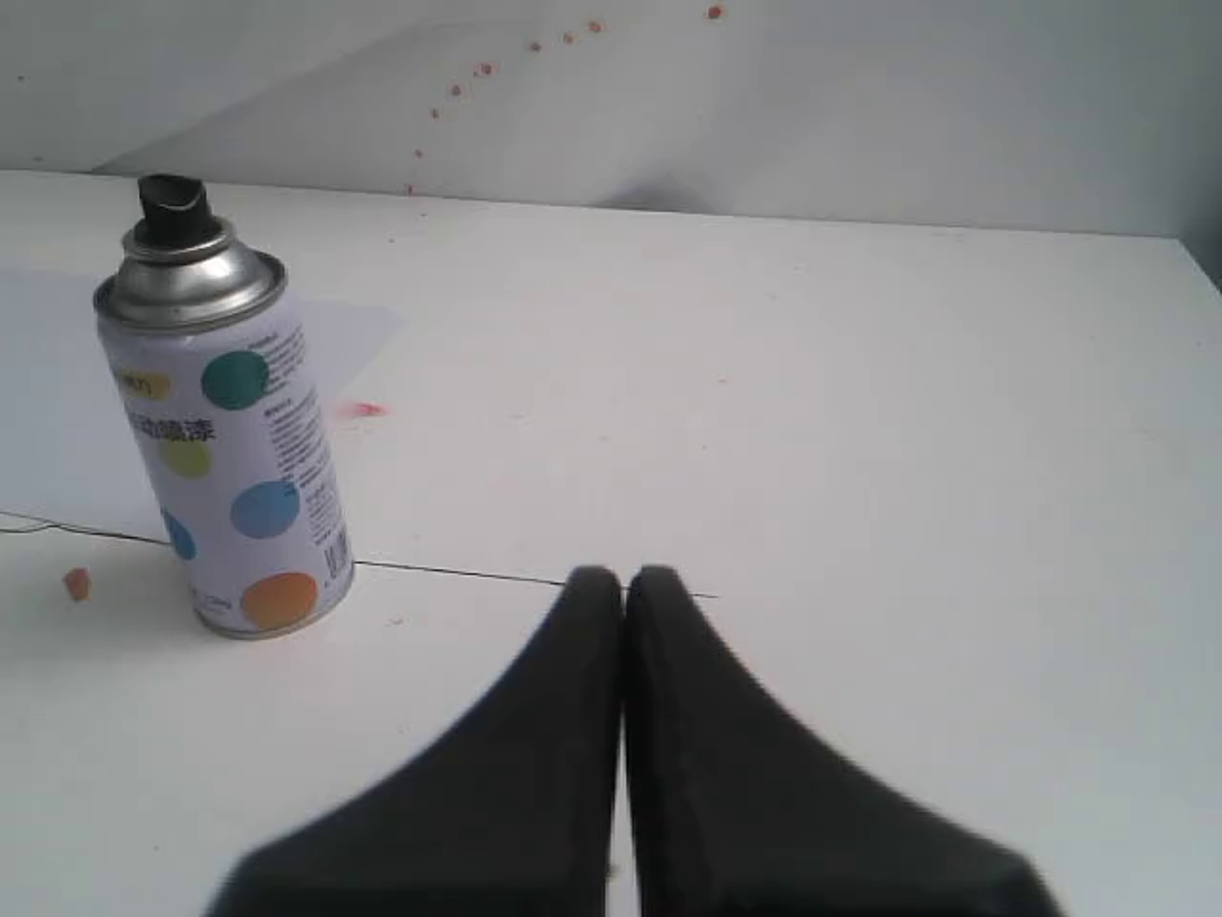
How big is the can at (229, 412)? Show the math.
Physical size ≈ 17.0 cm
Opposite edges: (147, 177), (305, 626)
Apparent size = sqrt((305 - 147)^2 + (626 - 177)^2) = 476 px
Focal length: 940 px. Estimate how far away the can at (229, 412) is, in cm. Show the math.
Depth = focal length * physical size / apparent size = 940 * 17.0 / 476 = 33.6 cm
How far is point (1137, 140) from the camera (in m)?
0.630
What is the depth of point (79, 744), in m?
0.321
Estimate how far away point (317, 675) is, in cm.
34.5
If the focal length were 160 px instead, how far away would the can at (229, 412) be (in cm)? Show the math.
Depth = focal length * physical size / apparent size = 160 * 17.0 / 476 = 5.7 cm
